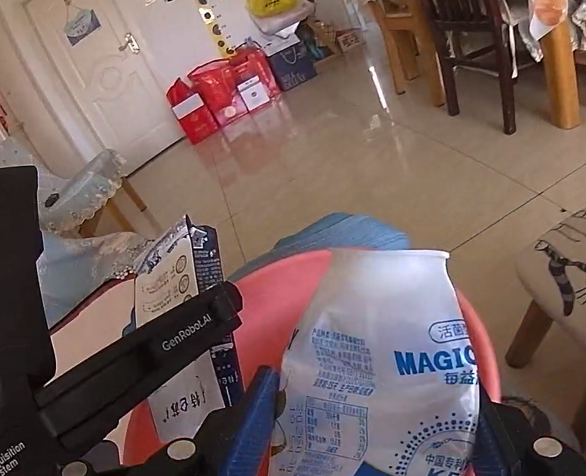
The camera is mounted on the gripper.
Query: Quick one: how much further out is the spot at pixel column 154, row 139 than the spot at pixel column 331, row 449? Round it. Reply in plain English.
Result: Measured from the camera, the spot at pixel column 154, row 139 sits behind the spot at pixel column 331, row 449 by 296 centimeters.
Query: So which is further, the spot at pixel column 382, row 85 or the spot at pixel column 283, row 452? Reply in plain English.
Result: Of the two, the spot at pixel column 382, row 85 and the spot at pixel column 283, row 452, the farther is the spot at pixel column 382, row 85.
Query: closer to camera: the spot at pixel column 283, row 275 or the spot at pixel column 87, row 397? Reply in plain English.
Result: In the comparison between the spot at pixel column 283, row 275 and the spot at pixel column 87, row 397, the closer to the camera is the spot at pixel column 87, row 397.
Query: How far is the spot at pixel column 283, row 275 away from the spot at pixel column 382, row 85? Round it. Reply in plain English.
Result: A string stretched from the spot at pixel column 283, row 275 to the spot at pixel column 382, row 85 would measure 209 centimeters.
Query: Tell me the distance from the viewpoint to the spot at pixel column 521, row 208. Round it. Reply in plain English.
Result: The camera sees the spot at pixel column 521, row 208 at a depth of 89 centimeters.
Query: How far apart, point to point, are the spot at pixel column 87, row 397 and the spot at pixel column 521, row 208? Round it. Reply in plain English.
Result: From the spot at pixel column 87, row 397 to the spot at pixel column 521, row 208 it is 104 centimeters.
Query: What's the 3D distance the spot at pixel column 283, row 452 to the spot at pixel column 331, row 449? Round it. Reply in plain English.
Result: The actual distance between the spot at pixel column 283, row 452 and the spot at pixel column 331, row 449 is close to 2 centimeters.
